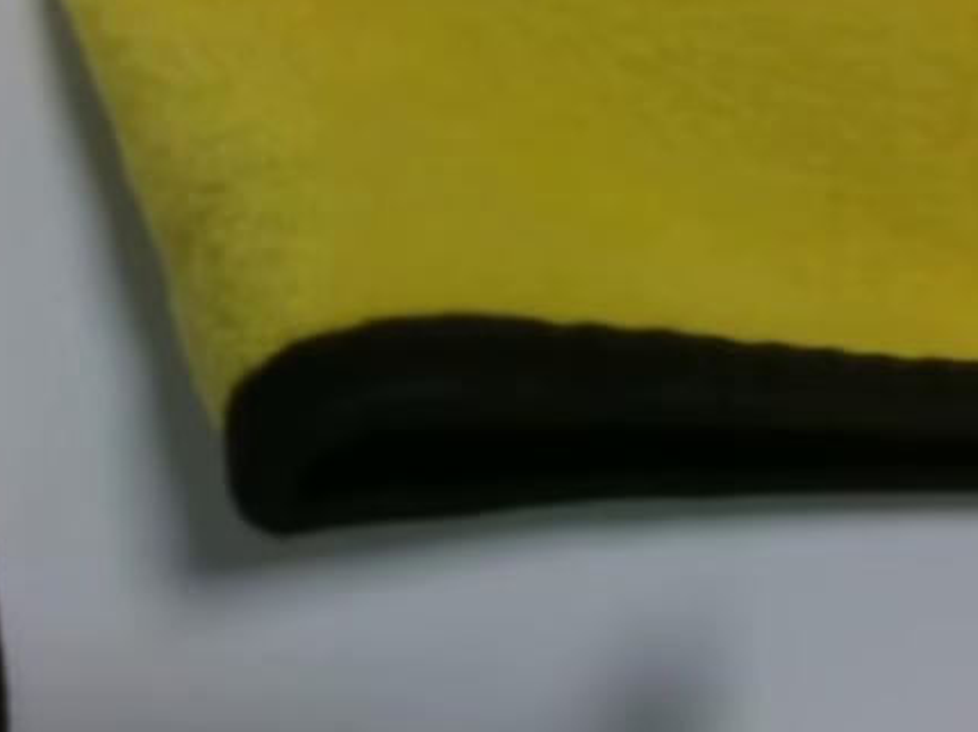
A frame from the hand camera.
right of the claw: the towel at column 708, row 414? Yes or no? Yes
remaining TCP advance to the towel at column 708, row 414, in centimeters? Estimated 2.7 centimeters.
